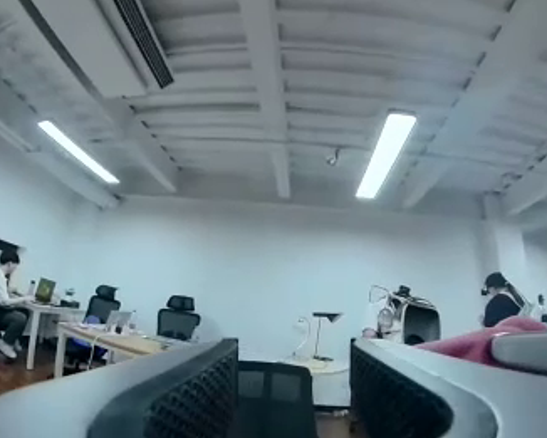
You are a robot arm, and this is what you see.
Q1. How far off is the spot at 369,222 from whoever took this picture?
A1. About 10.4 feet.

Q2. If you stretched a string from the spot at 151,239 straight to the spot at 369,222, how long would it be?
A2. About 9.8 feet.

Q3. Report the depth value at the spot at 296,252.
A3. Its depth is about 10.3 feet.

